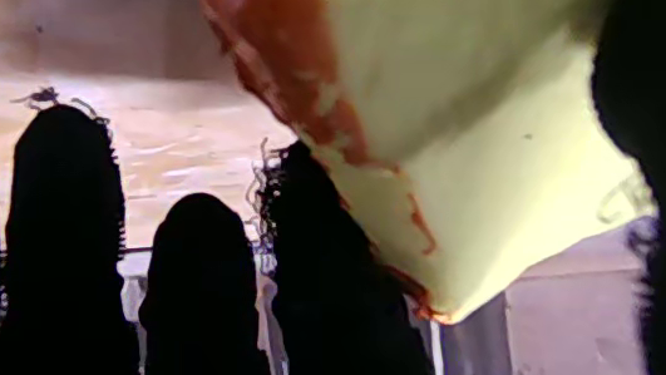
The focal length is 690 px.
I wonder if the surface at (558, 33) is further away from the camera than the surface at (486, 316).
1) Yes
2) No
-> 2
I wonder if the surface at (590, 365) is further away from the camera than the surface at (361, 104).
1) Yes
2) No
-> 1
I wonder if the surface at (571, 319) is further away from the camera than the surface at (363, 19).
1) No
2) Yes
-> 2
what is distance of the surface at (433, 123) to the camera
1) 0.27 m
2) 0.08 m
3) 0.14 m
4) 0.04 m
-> 2
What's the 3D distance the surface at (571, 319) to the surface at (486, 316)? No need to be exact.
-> 0.04 m
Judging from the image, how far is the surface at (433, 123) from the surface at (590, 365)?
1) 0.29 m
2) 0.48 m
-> 1
